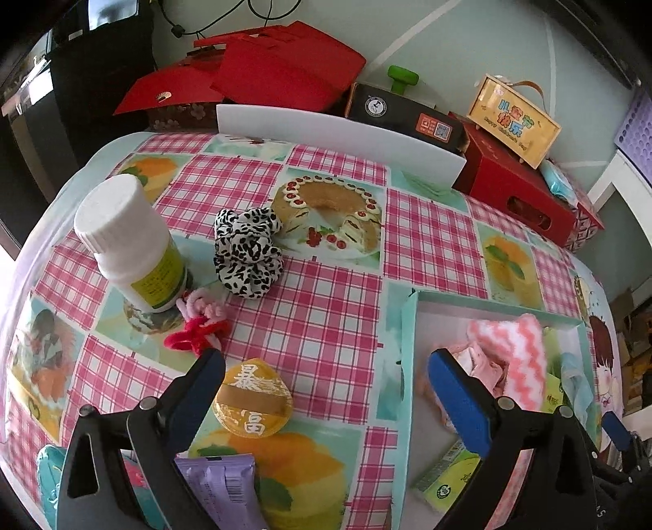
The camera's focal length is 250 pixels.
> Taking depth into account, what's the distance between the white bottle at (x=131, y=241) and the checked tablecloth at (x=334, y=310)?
Roughly 15.1 cm.
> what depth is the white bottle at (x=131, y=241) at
Roughly 10.7 cm.
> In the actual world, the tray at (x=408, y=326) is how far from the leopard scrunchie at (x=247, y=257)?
Roughly 12.4 cm.
